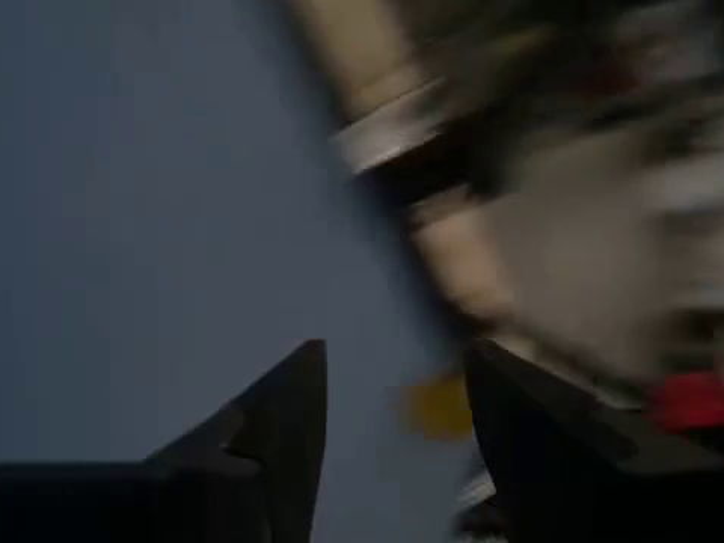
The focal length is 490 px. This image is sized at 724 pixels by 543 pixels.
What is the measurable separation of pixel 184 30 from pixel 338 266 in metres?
0.279

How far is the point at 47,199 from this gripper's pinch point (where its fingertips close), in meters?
0.319

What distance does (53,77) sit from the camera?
349mm

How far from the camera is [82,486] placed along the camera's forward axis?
1.34 inches

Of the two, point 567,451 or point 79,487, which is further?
point 567,451

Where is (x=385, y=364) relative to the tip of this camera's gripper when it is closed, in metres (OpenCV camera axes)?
(0.019, 0.091, 0.473)

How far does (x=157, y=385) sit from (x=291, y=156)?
28.2 cm

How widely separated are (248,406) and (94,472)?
0.037 m

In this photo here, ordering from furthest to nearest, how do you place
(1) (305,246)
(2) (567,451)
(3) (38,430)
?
(1) (305,246)
(3) (38,430)
(2) (567,451)

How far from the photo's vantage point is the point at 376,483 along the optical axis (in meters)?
0.523

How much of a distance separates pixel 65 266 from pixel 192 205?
0.393 feet

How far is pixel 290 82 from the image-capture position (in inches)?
20.28

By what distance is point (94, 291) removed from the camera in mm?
338

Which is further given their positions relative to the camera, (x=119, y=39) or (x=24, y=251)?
(x=119, y=39)

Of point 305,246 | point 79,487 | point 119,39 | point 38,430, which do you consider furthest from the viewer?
point 305,246

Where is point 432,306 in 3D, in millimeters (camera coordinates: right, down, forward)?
(84, 42, 586)

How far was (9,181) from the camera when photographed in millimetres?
312

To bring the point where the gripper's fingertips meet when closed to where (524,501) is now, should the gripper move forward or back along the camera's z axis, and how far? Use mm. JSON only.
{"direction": "back", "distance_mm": 31}

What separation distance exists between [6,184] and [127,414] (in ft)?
0.561

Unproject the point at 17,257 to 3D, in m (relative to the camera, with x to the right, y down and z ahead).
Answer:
(-0.219, -0.009, 0.305)

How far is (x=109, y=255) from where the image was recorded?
352mm

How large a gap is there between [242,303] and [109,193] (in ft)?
0.462

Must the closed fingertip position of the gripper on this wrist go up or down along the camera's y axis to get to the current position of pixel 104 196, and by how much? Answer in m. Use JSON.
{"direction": "up", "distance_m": 0.076}

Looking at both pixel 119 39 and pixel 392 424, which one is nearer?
pixel 119 39

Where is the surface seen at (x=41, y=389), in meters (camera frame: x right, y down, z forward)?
(-0.200, 0.074, 0.299)

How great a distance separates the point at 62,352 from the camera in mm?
313

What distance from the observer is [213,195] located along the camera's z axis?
43.8 centimetres
